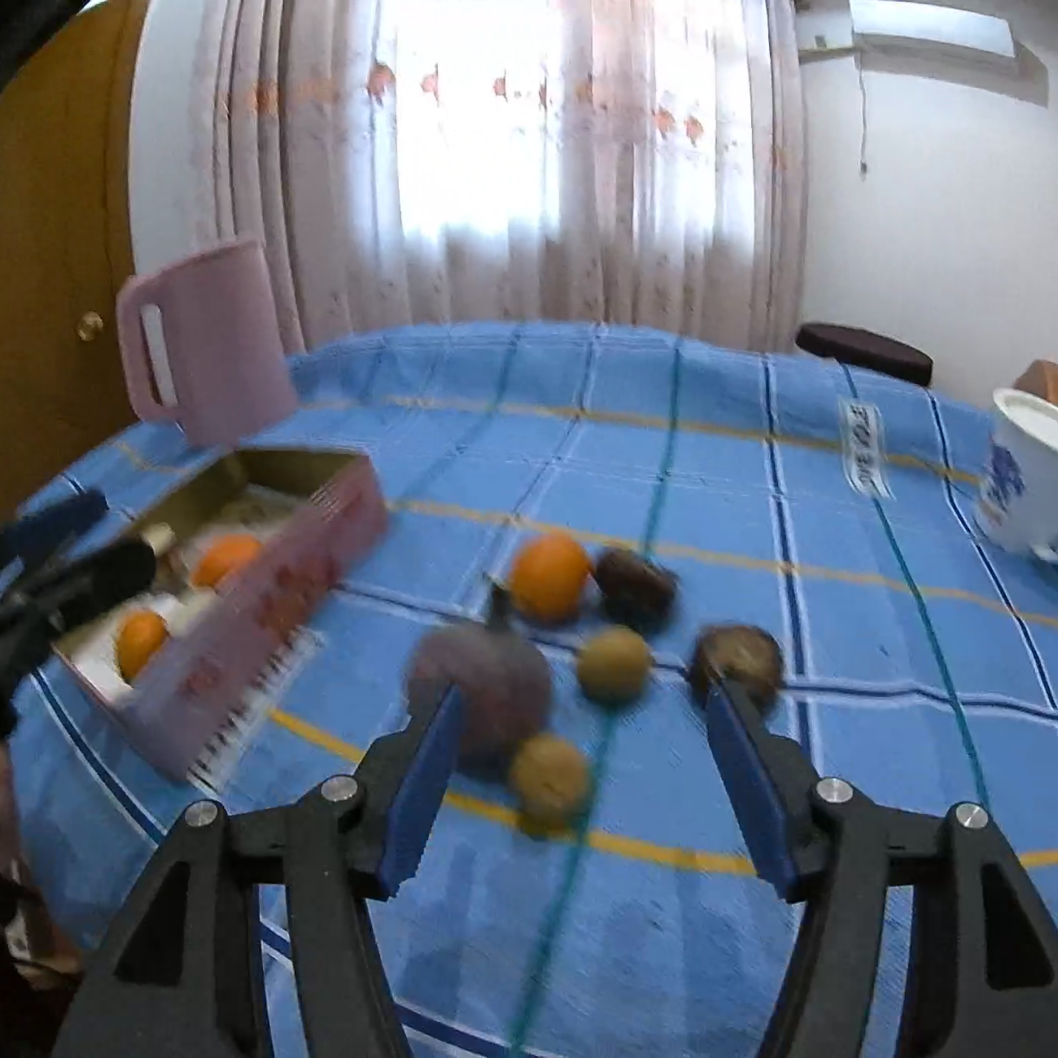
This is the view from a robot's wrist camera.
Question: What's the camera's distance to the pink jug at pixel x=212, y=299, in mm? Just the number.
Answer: 340

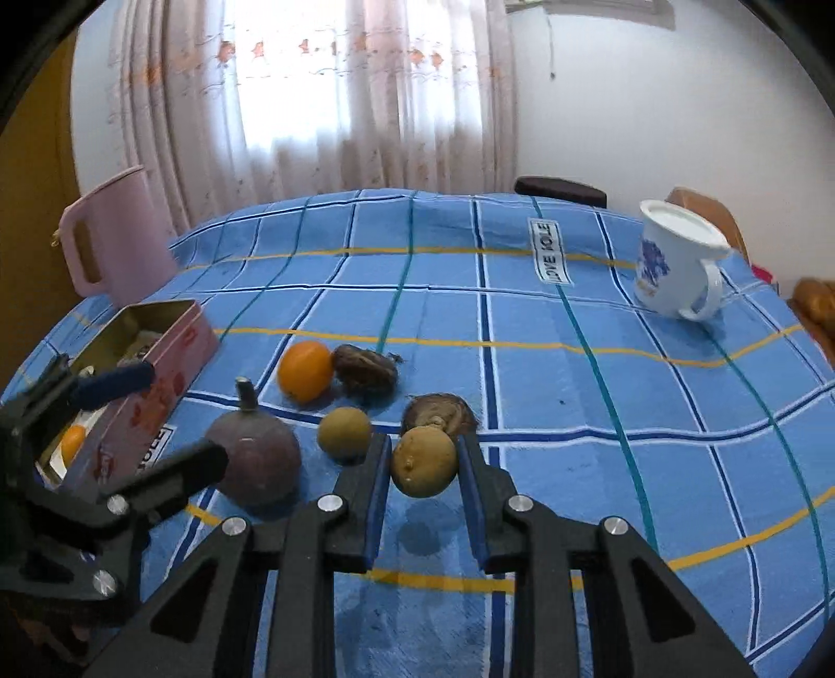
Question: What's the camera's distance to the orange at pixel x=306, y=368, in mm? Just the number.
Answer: 181

